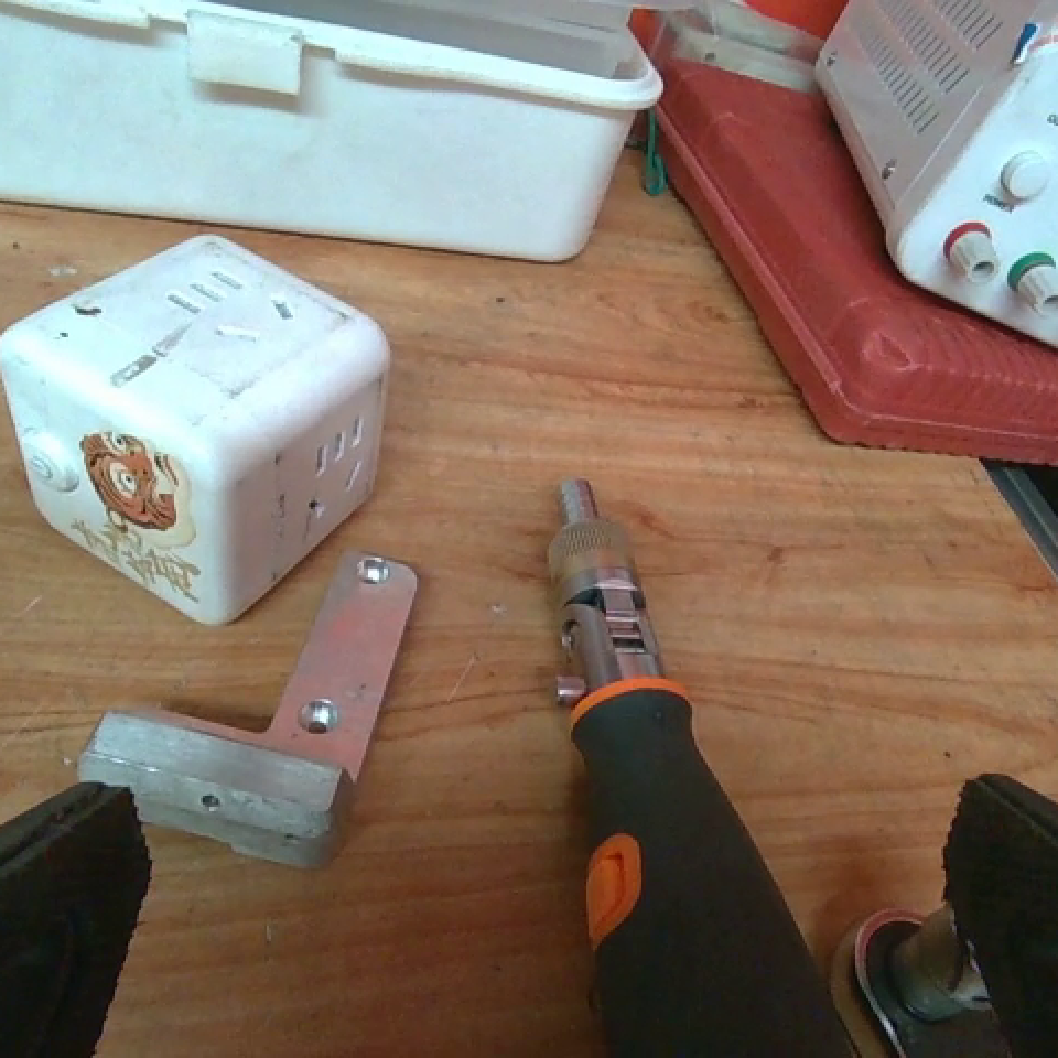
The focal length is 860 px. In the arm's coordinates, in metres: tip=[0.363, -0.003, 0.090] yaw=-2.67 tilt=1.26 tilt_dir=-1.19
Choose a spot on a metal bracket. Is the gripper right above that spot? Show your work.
Metal bracket: at (272, 792)
Going straight down, the gripper lands at: (439, 1015)
Error right in the image ≈ -0.035 m
Error up in the image ≈ 0.028 m
Image right, in the arm's axes = (cos(yaw), sin(yaw)) = (cos(-2.67), sin(-2.67)) = (-0.891, -0.454)
Image up, in the arm's axes = (-sin(yaw), cos(yaw)) = (0.454, -0.891)
Move = error right × image right + error up × image up = -0.035 × (-0.891, -0.454) + 0.028 × (0.454, -0.891) = (0.044, -0.009) m
Goal = tip + move = (0.363, -0.003) + (0.044, -0.009) = (0.407, -0.012) m
Length of the move = √(0.044² + (-0.009)²) = 0.045 m
Lined up (within 0.02 m)? 0.045 ≥ 0.02, so no
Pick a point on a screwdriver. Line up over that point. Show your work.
Screwdriver: at (704, 964)
Going straight down, the gripper lands at: (439, 1015)
Error right in the image ≈ 0.037 m
Error up in the image ≈ 0.001 m
Image right, in the arm's axes = (cos(yaw), sin(yaw)) = (cos(-2.67), sin(-2.67)) = (-0.891, -0.454)
Image up, in the arm's axes = (-sin(yaw), cos(yaw)) = (0.454, -0.891)
Move = error right × image right + error up × image up = 0.037 × (-0.891, -0.454) + 0.001 × (0.454, -0.891) = (-0.033, -0.018) m
Goal = tip + move = (0.363, -0.003) + (-0.033, -0.018) = (0.330, -0.021) m
Length of the move = √((-0.033)² + (-0.018)²) = 0.038 m
Lined up before the move (within 0.02 m)? 0.038 ≥ 0.02, so no
